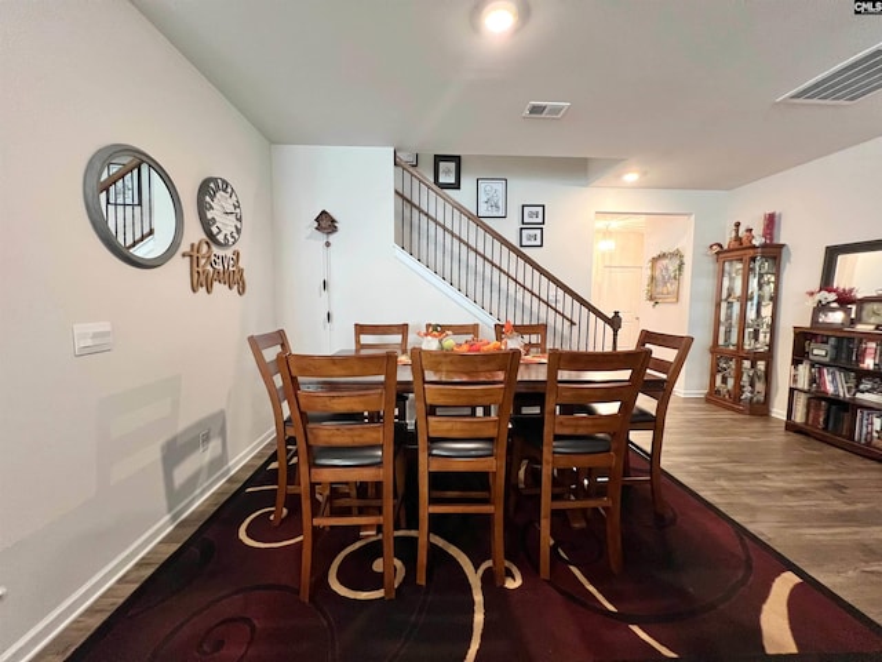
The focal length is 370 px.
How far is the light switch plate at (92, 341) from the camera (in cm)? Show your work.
Edge pixels: (73, 338), (113, 338)
True size ~ 16.6 cm
Size in the image = 113 - 73 = 40 px
Depth = focal length * true size / size in the image = 370 * 16.6 / 40 = 153.6 cm
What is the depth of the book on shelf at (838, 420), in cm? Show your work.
Edge pixels: (836, 404), (837, 435)
True size ~ 27.2 cm
Size in the image = sqrt((837 - 836)**2 + (435 - 404)**2) = 31 px
Depth = focal length * true size / size in the image = 370 * 27.2 / 31 = 324.6 cm
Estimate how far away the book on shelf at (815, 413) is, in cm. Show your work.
Edge pixels: (819, 398), (814, 428)
True size ~ 27.0 cm
Size in the image = sqrt((819 - 814)**2 + (428 - 398)**2) = 30 px
Depth = focal length * true size / size in the image = 370 * 27.0 / 30 = 333.0 cm
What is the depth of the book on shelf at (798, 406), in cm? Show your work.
Edge pixels: (801, 391), (798, 423)
True size ~ 29.4 cm
Size in the image = sqrt((801 - 798)**2 + (423 - 391)**2) = 32 px
Depth = focal length * true size / size in the image = 370 * 29.4 / 32 = 339.9 cm
